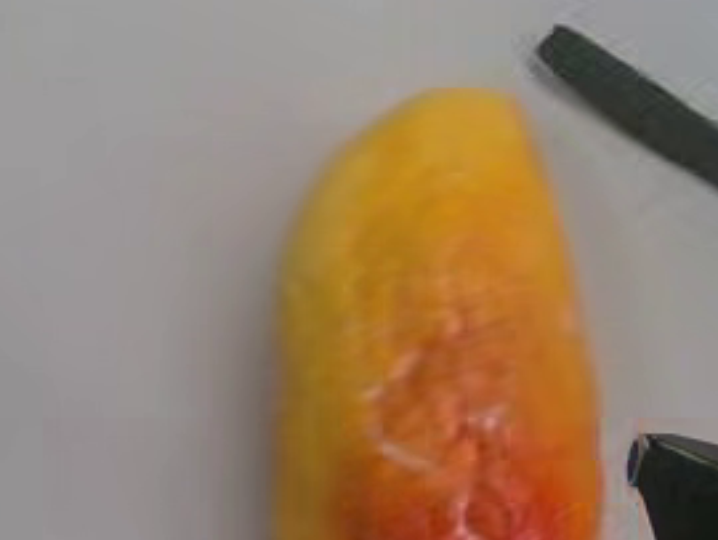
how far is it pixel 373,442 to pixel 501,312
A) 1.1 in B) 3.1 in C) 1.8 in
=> A)
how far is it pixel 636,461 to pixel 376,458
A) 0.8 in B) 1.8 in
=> B)
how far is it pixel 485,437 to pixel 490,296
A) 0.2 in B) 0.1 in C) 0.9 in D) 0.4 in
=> C)
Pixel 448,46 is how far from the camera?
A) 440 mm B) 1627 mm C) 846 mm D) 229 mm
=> D)
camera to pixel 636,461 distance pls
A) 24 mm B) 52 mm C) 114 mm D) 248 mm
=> C)
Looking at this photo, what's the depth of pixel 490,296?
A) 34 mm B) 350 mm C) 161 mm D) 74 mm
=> C)
